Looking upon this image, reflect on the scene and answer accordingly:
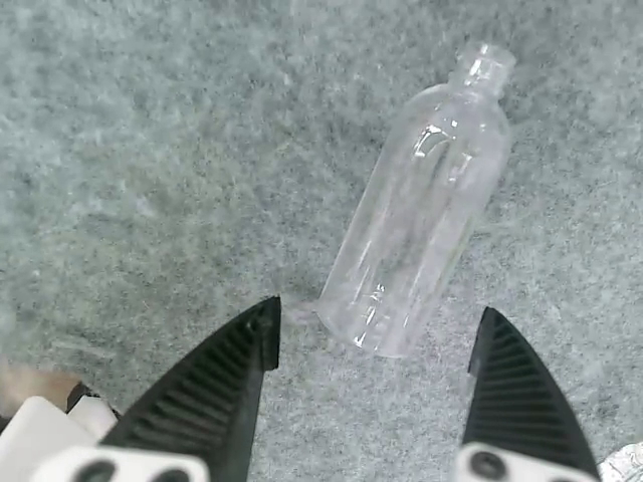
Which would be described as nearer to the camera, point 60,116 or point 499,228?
point 60,116

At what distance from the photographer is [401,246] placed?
0.632ft

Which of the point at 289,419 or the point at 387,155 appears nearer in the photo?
the point at 387,155

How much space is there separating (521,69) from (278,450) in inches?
7.75

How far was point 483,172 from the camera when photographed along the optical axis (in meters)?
0.187

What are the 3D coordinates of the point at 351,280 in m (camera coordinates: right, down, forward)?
(0.009, 0.017, 0.194)

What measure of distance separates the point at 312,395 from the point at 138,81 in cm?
14.9

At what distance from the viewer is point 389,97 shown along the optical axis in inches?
6.78

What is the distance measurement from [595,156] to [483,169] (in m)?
0.050

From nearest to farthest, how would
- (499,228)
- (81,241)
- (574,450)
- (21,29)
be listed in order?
(574,450) → (21,29) → (81,241) → (499,228)

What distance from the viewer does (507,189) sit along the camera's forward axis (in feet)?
0.628

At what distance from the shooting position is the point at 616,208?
202mm

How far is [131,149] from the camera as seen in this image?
164 millimetres

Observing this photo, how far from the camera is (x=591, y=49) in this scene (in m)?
0.177

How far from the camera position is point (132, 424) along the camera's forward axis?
0.273 feet

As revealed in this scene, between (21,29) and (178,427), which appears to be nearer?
(178,427)

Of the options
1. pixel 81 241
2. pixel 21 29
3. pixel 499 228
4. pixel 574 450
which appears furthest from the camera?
pixel 499 228

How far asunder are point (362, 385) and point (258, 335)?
0.369ft

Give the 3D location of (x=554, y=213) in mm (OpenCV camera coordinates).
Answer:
(98, -12, 198)

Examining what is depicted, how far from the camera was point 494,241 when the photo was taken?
7.82 inches

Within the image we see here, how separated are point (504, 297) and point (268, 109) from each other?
133mm

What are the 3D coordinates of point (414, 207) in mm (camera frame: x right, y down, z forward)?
(35, -14, 187)

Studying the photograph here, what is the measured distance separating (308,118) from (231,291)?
0.077 metres
